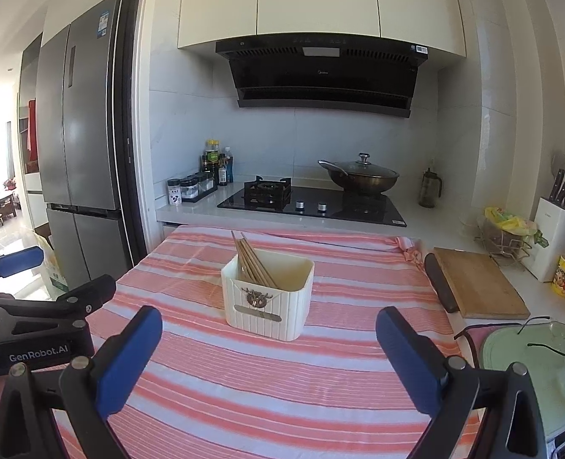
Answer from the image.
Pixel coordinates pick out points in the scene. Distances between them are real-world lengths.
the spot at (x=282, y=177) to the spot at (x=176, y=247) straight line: 79 centimeters
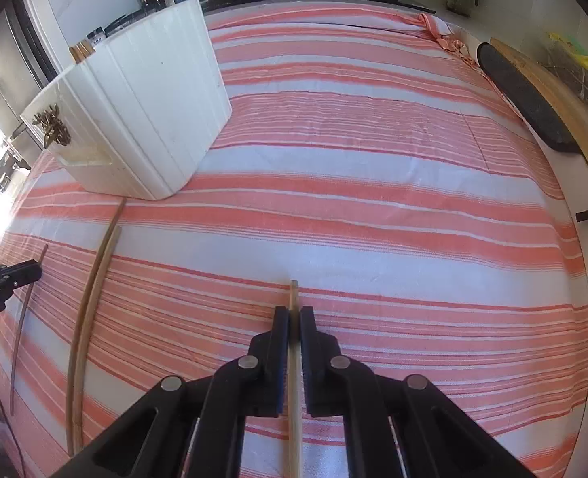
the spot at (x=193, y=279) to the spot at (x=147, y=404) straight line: 9 centimeters
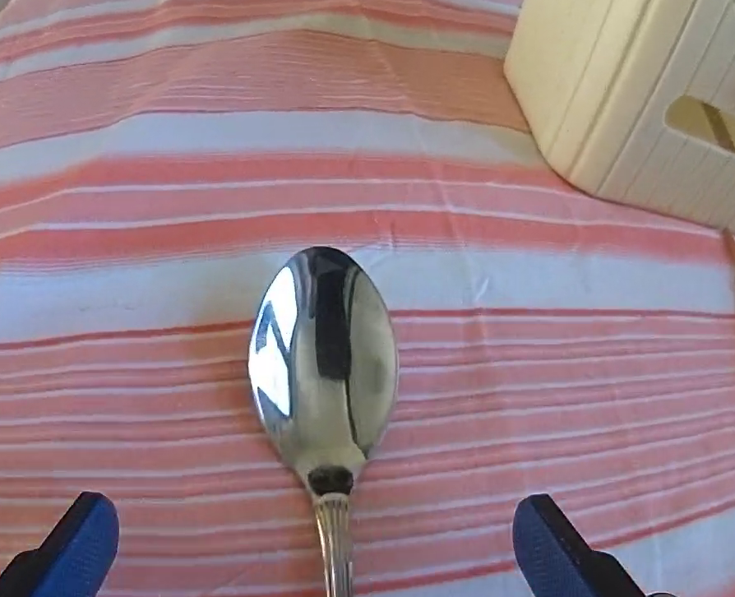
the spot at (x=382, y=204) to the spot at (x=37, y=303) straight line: 13 centimeters
